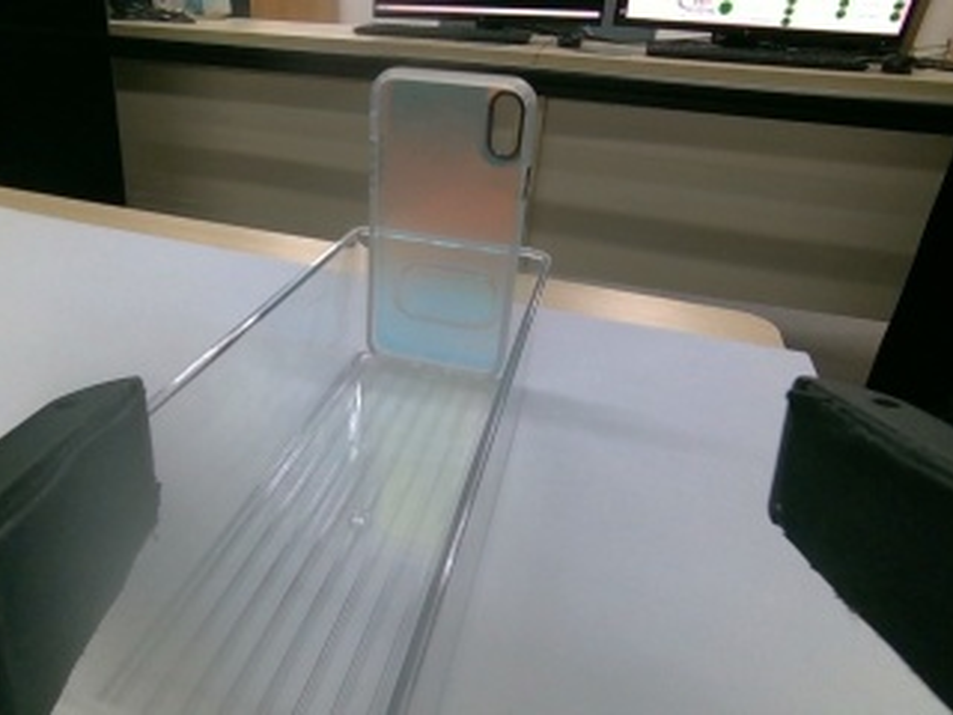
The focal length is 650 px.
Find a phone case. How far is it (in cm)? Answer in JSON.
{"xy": [451, 117], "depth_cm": 28.4}
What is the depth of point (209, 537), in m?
0.239
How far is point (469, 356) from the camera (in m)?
0.338
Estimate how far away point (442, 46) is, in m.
1.342
